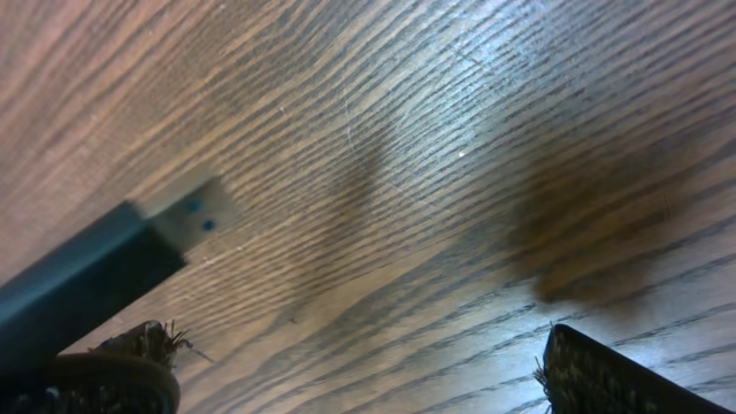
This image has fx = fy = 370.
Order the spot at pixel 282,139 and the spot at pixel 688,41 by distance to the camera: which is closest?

The spot at pixel 688,41

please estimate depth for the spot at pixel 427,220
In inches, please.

4.8 inches

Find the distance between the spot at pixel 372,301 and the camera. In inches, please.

5.3 inches

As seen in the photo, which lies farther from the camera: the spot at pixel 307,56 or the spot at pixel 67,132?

The spot at pixel 67,132

